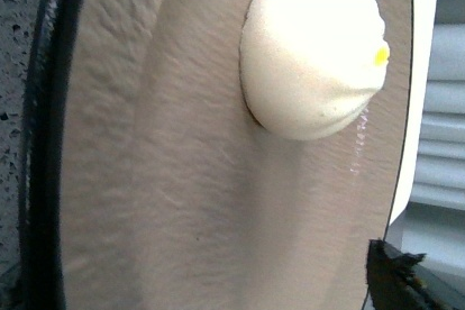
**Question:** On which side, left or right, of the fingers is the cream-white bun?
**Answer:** Right

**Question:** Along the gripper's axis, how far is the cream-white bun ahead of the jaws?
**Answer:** About 1.8 inches

